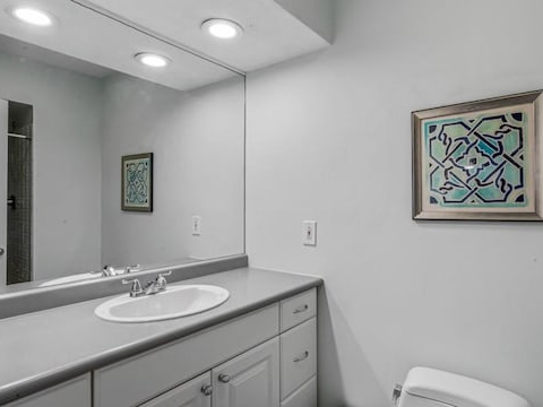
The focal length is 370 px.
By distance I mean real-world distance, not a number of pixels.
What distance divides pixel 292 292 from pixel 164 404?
0.67 m

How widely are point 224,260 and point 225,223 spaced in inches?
8.6

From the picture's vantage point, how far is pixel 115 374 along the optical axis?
1048 millimetres

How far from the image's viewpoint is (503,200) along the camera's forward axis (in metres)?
1.31

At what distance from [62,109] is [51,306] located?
0.77 metres

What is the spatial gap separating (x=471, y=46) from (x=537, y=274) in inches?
35.1

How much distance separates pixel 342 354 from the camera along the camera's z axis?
176 cm

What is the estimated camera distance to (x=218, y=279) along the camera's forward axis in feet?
6.11

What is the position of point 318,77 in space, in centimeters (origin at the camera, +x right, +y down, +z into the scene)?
(24, -63, 184)

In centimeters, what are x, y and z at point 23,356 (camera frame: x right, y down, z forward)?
(-63, 39, 101)

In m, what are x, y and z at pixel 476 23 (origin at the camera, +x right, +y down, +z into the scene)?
(0.80, -0.70, 1.39)

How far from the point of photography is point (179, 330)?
3.83 feet

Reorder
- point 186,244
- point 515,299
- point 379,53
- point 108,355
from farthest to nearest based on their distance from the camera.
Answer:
point 186,244 → point 379,53 → point 515,299 → point 108,355

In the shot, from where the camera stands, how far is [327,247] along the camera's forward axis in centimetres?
180

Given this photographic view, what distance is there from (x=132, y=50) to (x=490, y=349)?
1966 millimetres

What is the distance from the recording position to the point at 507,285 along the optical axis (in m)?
1.32

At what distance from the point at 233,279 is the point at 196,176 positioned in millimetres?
610

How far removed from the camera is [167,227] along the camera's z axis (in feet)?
6.35

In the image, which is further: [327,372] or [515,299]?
[327,372]

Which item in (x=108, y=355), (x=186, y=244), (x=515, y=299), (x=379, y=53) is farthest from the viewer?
(x=186, y=244)

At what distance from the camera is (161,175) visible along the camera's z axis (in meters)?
1.91

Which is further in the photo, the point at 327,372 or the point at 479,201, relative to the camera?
the point at 327,372

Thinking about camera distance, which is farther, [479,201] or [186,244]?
[186,244]
